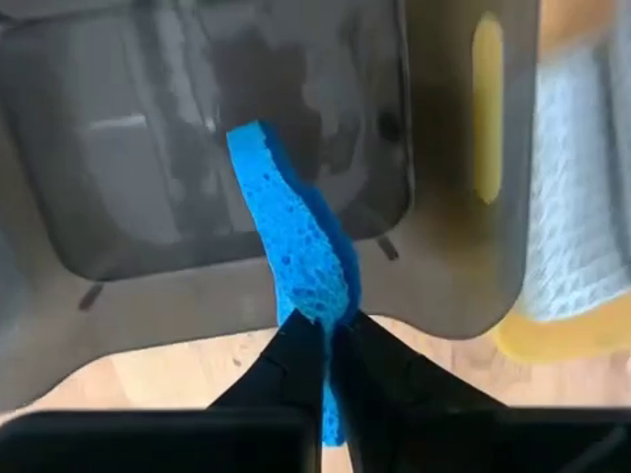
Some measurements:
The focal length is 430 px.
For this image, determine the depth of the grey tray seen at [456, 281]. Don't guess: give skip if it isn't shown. Its depth is about 6.2 in.
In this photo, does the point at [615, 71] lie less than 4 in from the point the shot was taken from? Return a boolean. false
